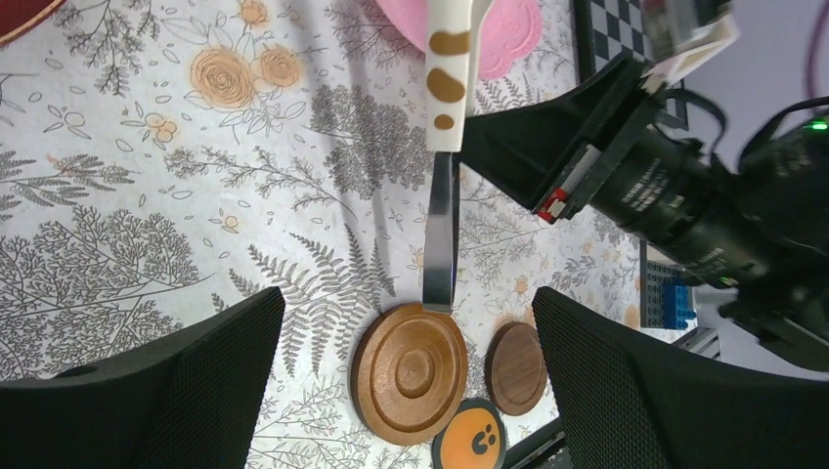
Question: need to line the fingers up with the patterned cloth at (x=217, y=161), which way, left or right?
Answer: Left.

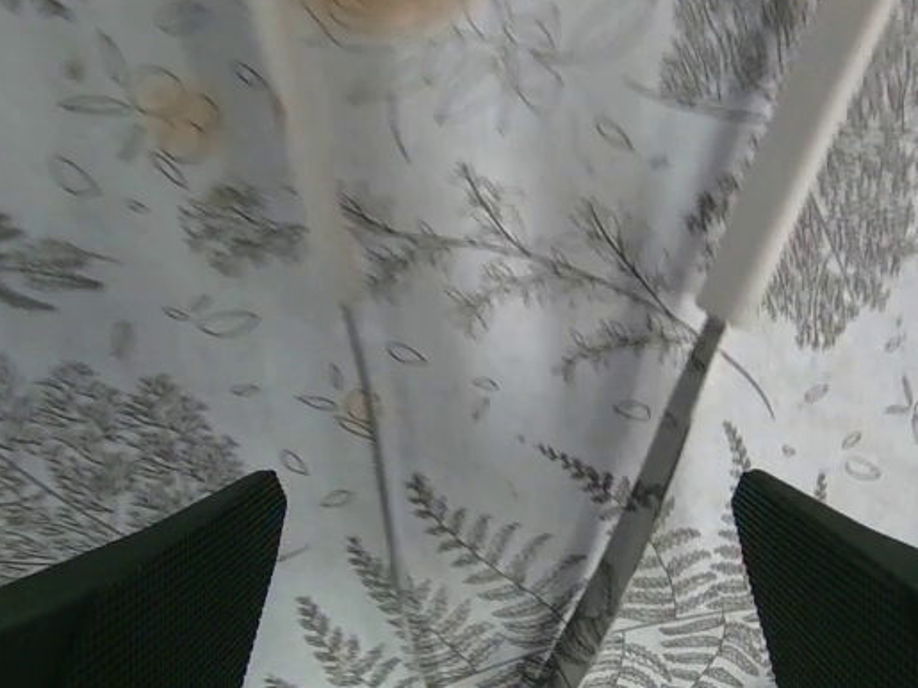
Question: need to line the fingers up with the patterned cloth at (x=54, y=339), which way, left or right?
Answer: Left.

